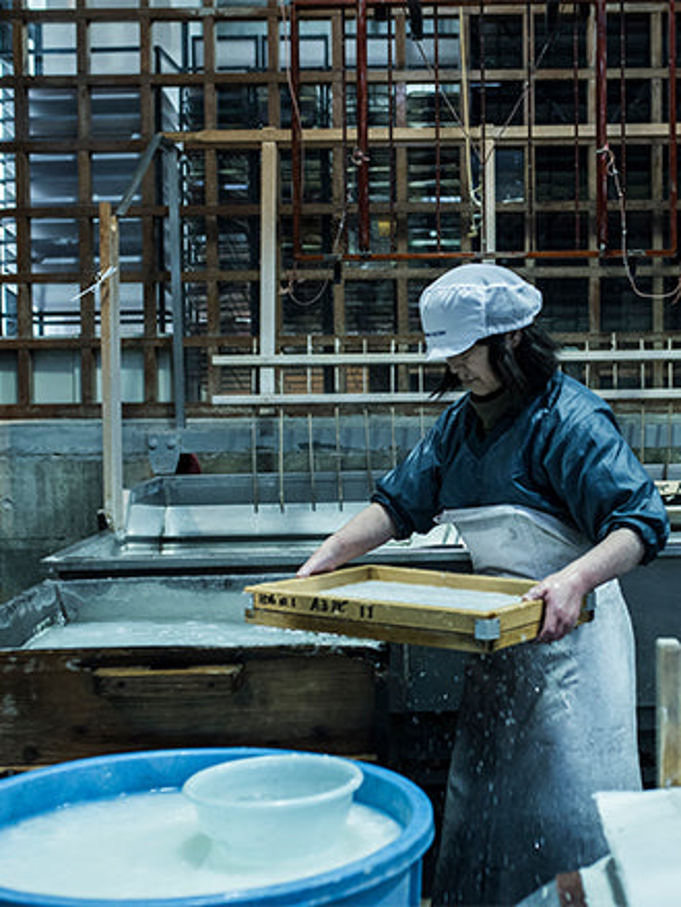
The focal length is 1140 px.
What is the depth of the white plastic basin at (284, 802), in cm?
143.5
